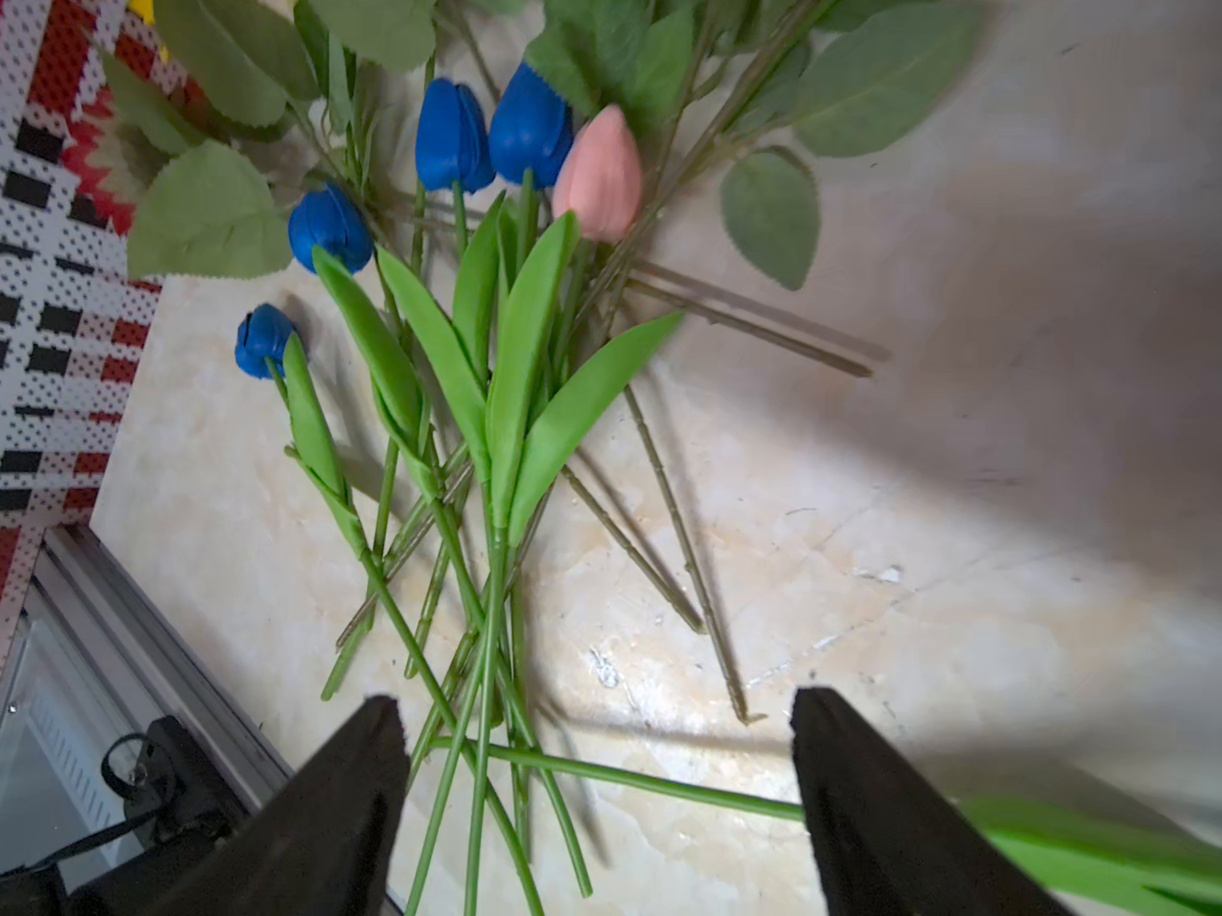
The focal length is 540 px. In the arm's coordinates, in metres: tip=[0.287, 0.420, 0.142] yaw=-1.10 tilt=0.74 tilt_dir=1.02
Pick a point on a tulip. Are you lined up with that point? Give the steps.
Tulip: at (597, 189)
Spot straight below the gripper: (738, 617)
Gap right in the picture ≈ -0.037 m
Gap up in the picture ≈ 0.147 m
Picture right, in the arm's axes = (cos(yaw), sin(yaw)) = (cos(-1.10), sin(-1.10)) = (0.454, -0.891)
Picture up, in the arm's axes = (-sin(yaw), cos(yaw)) = (0.891, 0.454)
Move = gap right × picture right + gap up × picture up = -0.037 × (0.454, -0.891) + 0.147 × (0.891, 0.454) = (0.114, 0.100) m
Goal = tip + move = (0.287, 0.420) + (0.114, 0.100) = (0.401, 0.520) m
Length of the move = √(0.114² + 0.100²) = 0.152 m
Lined up (within 0.02 m)? 0.152 ≥ 0.02, so no
